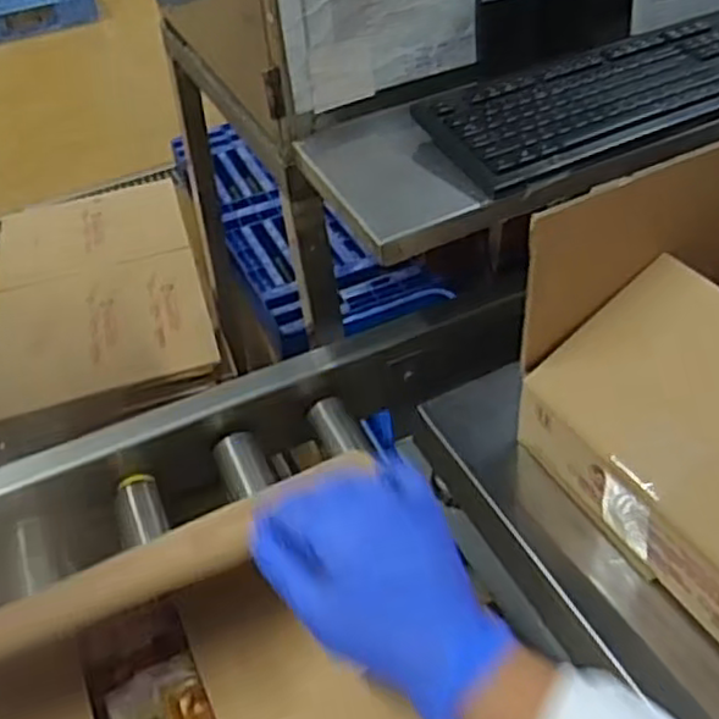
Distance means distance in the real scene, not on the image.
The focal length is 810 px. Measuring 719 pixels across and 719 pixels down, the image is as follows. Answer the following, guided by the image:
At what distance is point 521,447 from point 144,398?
32.90 inches

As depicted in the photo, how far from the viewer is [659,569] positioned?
638mm

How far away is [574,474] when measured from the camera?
702 mm

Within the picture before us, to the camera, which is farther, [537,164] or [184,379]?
[184,379]

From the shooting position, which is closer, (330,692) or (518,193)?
(330,692)

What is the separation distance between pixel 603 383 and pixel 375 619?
0.319 m

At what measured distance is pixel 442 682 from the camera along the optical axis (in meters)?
0.418

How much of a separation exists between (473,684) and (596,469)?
0.942 feet

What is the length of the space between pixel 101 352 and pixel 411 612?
1.259 metres

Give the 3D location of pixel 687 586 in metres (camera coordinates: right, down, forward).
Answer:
(0.237, 0.160, 0.612)

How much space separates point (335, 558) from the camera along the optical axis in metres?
0.440

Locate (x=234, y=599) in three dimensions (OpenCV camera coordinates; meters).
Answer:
(-0.084, 0.157, 0.564)

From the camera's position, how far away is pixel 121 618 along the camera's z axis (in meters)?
0.599

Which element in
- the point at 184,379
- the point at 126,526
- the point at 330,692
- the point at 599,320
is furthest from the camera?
the point at 184,379

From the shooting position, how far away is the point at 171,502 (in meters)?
0.813

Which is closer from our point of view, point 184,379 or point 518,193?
point 518,193

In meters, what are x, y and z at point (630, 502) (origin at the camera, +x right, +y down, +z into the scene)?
(0.207, 0.105, 0.637)

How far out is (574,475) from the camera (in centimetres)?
70.3

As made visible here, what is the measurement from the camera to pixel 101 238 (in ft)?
6.020

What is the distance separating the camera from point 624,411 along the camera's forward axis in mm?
649

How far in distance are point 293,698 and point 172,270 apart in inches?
51.47

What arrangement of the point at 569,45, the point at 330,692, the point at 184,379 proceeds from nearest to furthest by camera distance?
the point at 330,692
the point at 569,45
the point at 184,379

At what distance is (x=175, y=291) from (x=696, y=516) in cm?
126.7
